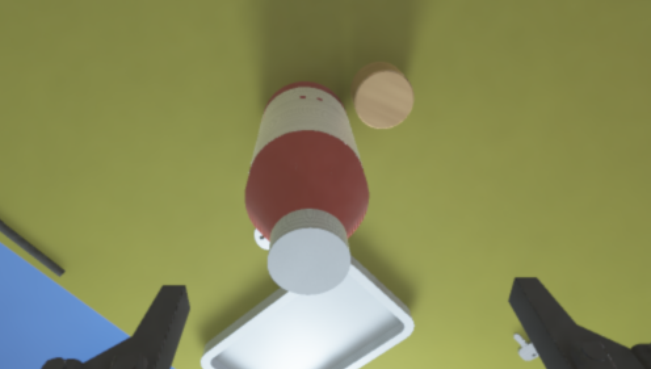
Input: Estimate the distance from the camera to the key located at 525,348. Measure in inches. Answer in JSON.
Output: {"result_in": 16}
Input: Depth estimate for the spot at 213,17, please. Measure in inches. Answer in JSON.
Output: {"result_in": 10}
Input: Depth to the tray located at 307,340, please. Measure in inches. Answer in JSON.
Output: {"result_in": 15}
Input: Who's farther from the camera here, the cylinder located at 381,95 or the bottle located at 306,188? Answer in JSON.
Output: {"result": "cylinder"}
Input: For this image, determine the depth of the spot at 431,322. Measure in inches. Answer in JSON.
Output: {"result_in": 15}
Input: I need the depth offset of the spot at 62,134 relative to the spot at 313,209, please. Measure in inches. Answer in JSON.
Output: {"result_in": 5}
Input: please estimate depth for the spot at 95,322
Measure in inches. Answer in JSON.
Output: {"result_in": 46}
